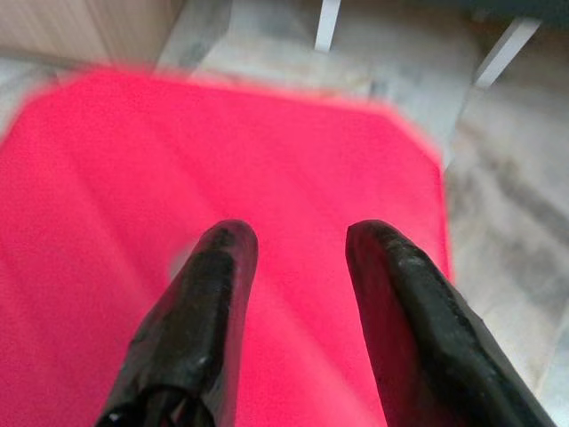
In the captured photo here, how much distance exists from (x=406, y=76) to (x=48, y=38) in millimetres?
747

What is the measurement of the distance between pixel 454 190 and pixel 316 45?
464 millimetres

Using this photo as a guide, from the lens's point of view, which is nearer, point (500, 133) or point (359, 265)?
point (359, 265)

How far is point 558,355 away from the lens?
1.994ft

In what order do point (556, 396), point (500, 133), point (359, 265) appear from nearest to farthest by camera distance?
point (359, 265)
point (556, 396)
point (500, 133)

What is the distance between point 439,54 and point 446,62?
2.9 centimetres

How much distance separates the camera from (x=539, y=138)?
0.812m

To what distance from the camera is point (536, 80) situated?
0.880 metres

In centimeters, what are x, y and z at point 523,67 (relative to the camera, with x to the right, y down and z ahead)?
(60.8, -34.9, 89.5)

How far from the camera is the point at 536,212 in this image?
0.726m

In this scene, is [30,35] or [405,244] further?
[30,35]

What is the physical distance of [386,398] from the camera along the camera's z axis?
0.067m

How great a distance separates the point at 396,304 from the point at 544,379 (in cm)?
72.5

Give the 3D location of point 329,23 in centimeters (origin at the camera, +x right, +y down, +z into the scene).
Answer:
(10.6, -40.9, 79.9)

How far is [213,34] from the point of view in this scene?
2.837ft

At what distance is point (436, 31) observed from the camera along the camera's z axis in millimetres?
919

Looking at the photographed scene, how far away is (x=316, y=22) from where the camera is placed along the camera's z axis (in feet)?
2.960

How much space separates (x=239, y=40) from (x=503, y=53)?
1.958 ft

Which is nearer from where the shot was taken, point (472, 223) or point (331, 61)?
point (472, 223)

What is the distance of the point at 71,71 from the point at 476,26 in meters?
1.006

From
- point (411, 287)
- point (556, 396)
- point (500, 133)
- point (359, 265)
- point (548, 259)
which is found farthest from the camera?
point (500, 133)

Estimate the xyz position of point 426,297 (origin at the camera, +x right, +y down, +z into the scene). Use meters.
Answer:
(0.025, 0.016, 0.061)

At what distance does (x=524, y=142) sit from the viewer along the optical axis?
0.803 m
